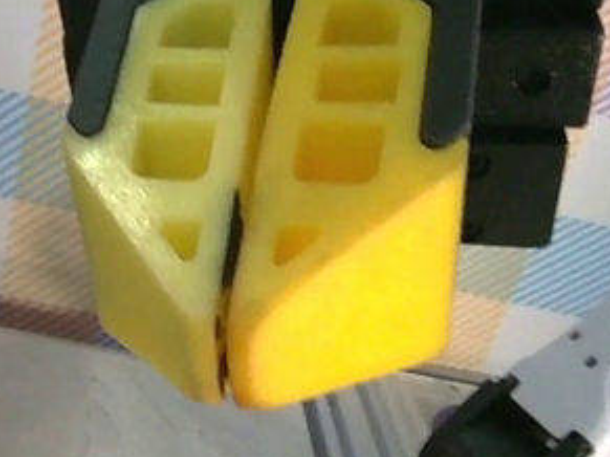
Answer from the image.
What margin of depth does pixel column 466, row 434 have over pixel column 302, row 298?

12.3 inches

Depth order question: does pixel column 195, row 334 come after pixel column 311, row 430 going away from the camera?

nope

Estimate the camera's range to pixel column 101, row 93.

4.4 inches

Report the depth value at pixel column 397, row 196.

3.8 inches

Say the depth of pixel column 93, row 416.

21.5 inches

